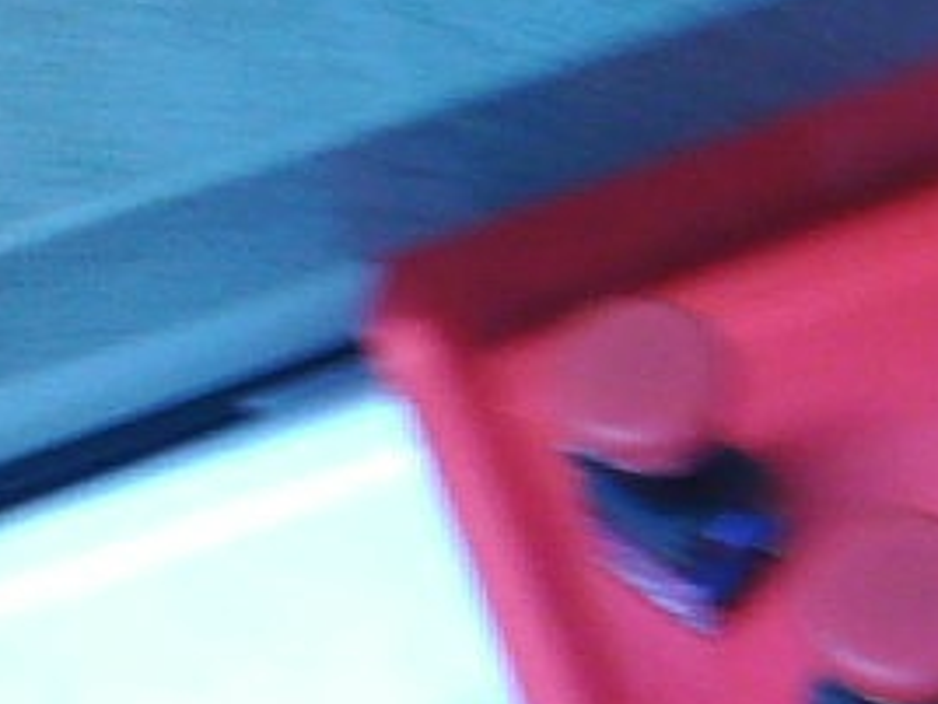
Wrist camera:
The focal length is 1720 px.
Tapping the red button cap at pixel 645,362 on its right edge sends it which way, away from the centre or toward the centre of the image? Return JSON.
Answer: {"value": "toward the centre"}
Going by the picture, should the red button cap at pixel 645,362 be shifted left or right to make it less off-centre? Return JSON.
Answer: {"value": "left"}
